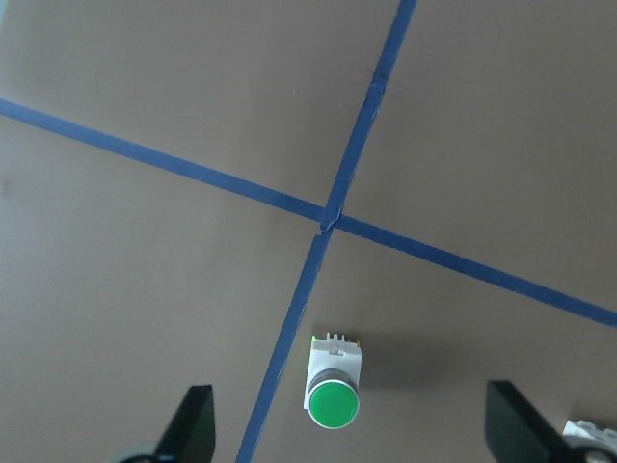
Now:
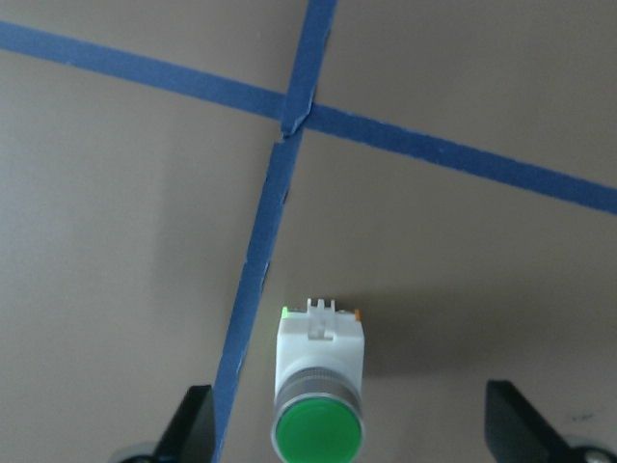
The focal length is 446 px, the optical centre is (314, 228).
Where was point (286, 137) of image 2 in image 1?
[323, 232]
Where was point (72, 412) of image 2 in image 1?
[165, 398]
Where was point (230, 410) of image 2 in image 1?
[270, 404]
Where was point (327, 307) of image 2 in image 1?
[339, 338]
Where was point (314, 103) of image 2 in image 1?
[341, 214]
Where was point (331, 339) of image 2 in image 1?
[342, 355]
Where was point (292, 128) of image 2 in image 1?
[327, 227]
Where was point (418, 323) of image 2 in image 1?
[397, 354]
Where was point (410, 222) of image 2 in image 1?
[394, 289]
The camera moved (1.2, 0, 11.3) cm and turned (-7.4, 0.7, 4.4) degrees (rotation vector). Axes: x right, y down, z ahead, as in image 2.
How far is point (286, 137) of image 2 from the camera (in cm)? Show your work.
In image 1: (323, 232)
Lens distortion: small
Corrected for the turn = (323, 232) rotated by (7.4, -0.7, -4.4) degrees = (316, 174)
Parallax in y = 174 - 137 = 37 px
Pixels from centre = 174 - 228 = -54 px
Depth = (focal length × move down - pixels from centre × move ahead) / parallax = (446 × 0 - (-54) × 11.3) / 37 = (0 - (-610.2)) / 37 = 610.2 / 37 = 16.5 cm
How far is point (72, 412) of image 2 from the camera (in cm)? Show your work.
In image 1: (165, 398)
Lens distortion: small
Corrected for the turn = (165, 398) rotated by (7.4, -0.7, -4.4) degrees = (176, 346)
Parallax in x = 176 - 72 = 104 px
Pixels from centre = 176 - 314 = -138 px
Depth = (focal length × move right - pixels from centre × move ahead) / parallax = (446 × 1.2 - (-138) × 11.3) / 104 = (535.2 - (-1559.4)) / 104 = 2094.6 / 104 = 20.1 cm
